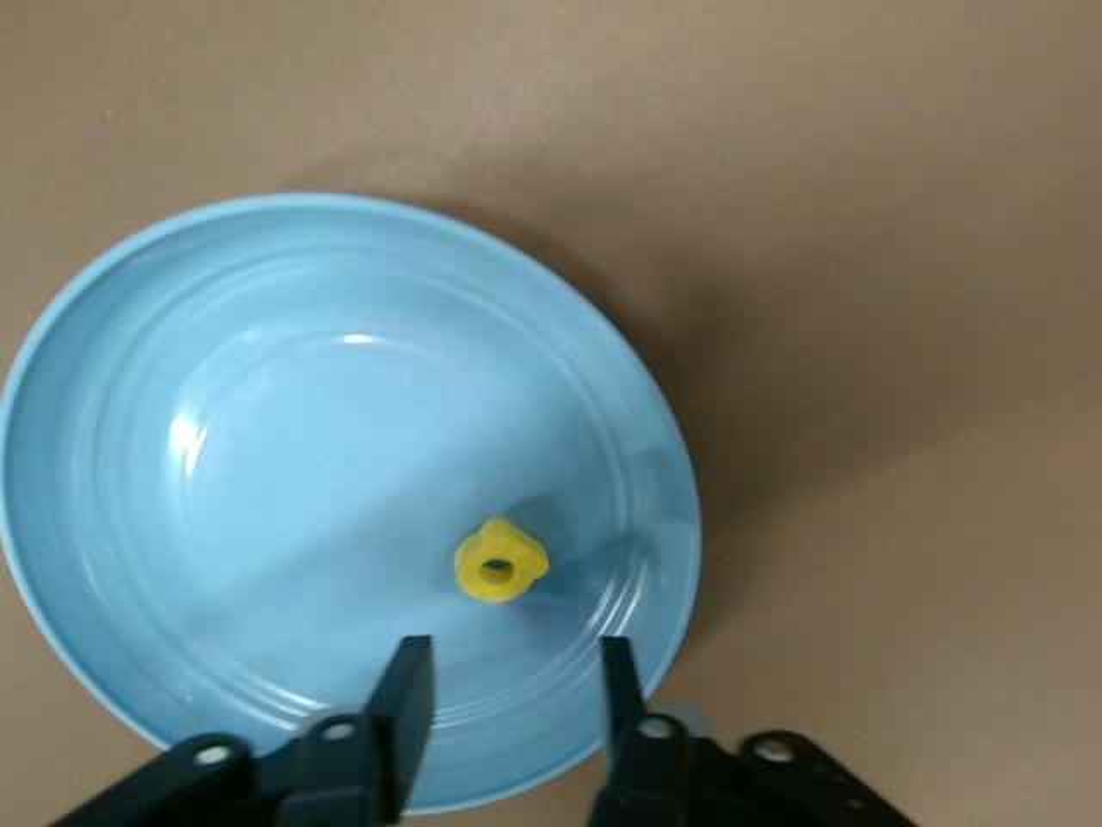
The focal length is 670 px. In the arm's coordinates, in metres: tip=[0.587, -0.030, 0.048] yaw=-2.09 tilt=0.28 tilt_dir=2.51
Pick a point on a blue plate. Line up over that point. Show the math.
Blue plate: pixel (119, 517)
Going straight down, the gripper lands at: (524, 589)
Offset right in the picture ≈ -0.122 m
Offset up in the picture ≈ 0.020 m
Picture right, in the arm's axes = (cos(yaw), sin(yaw)) = (cos(-2.09), sin(-2.09)) = (-0.496, -0.868)
Picture up, in the arm's axes = (-sin(yaw), cos(yaw)) = (0.868, -0.496)
Move = offset right × picture right + offset up × picture up = -0.122 × (-0.496, -0.868) + 0.020 × (0.868, -0.496) = (0.078, 0.096) m
Goal = tip + move = (0.587, -0.030) + (0.078, 0.096) = (0.665, 0.066) m
Length of the move = √(0.078² + 0.096²) = 0.124 m
Lined up to begin with (within 0.02 m)? 0.124 ≥ 0.02, so no
